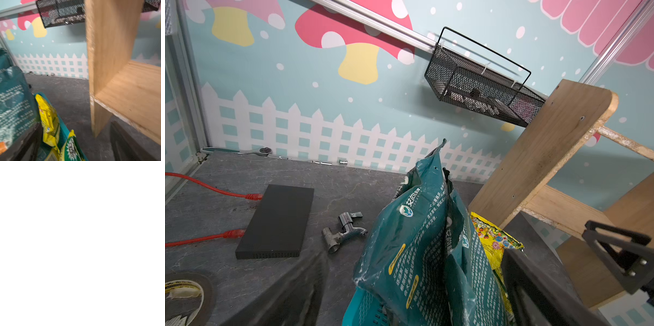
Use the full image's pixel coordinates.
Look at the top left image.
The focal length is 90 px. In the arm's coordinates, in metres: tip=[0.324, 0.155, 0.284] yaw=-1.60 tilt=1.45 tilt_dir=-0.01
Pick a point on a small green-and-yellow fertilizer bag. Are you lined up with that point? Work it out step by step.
Small green-and-yellow fertilizer bag: at (70, 148)
Going straight down, the gripper lands at: (81, 155)
Error right in the image ≈ -0.029 m
Error up in the image ≈ 0.033 m
Image right, in the arm's axes = (cos(yaw), sin(yaw)) = (cos(-1.60), sin(-1.60)) = (-0.029, -1.000)
Image up, in the arm's axes = (-sin(yaw), cos(yaw)) = (1.000, -0.029)
Move = error right × image right + error up × image up = -0.029 × (-0.029, -1.000) + 0.033 × (1.000, -0.029) = (0.034, 0.028) m
New position = tip + move = (0.324, 0.155) + (0.034, 0.028) = (0.358, 0.183) m
Length of the move = √(0.034² + 0.028²) = 0.044 m
Lined up (within 0.02 m)? 0.044 ≥ 0.02, so no
